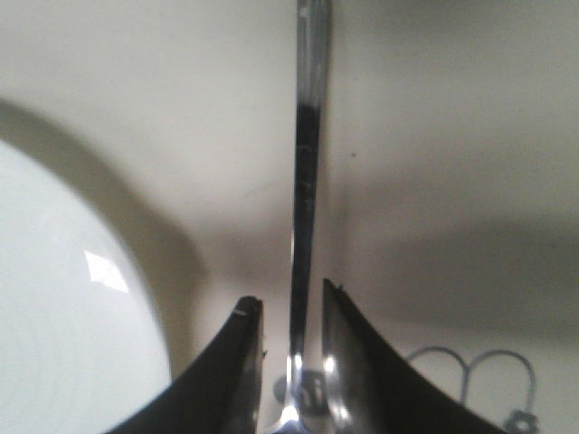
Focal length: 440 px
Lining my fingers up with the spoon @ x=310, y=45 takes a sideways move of 4 mm to the right.
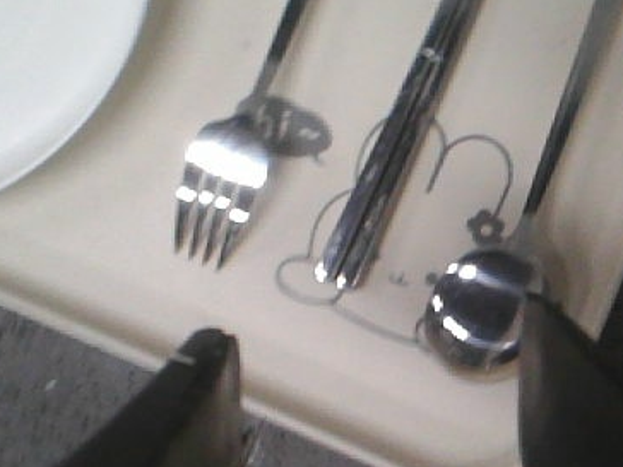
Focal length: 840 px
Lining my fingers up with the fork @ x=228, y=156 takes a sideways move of 49 mm to the left.
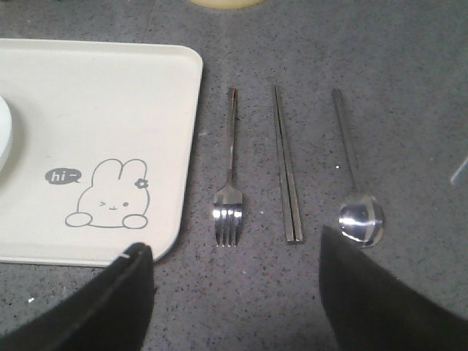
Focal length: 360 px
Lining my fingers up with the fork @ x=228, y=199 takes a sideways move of 7 mm to the left.
